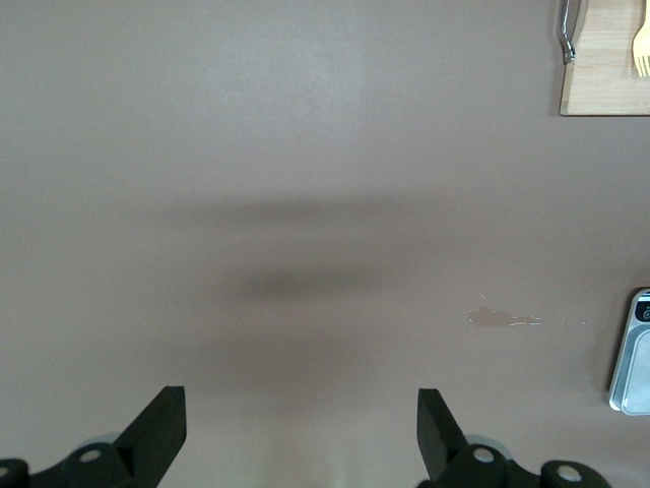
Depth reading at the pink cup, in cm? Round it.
Pink cup not found.
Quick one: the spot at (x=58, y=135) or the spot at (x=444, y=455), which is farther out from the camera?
The spot at (x=58, y=135).
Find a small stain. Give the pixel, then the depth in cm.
(x=499, y=318), 57cm
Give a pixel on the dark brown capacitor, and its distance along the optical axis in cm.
No dark brown capacitor visible.
